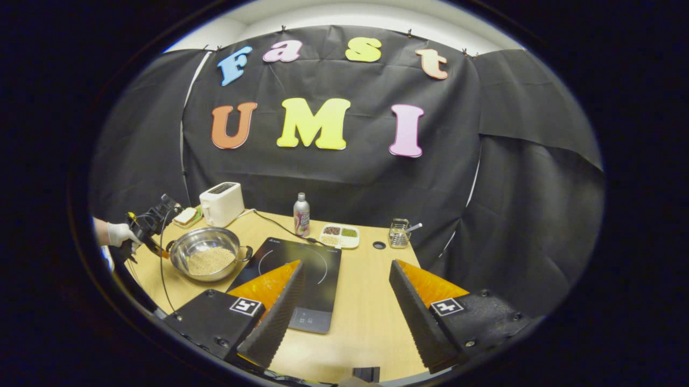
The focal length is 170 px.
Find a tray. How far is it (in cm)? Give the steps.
Pixel: (331, 238)
Endpoints: (321, 232), (359, 239)
Apparent size = √((359 − 321)² + (239 − 232)²) = 39 px
Real size ≈ 16.4 cm
Depth = focal length × real size / apparent size = 170 × 16.4 / 39 = 71.5 cm
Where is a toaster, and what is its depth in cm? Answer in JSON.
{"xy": [221, 199], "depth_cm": 62.3}
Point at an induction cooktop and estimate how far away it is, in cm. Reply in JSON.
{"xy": [278, 251], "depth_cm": 52.6}
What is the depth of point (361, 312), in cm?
35.2
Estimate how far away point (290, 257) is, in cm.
50.6
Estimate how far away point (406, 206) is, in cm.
90.3
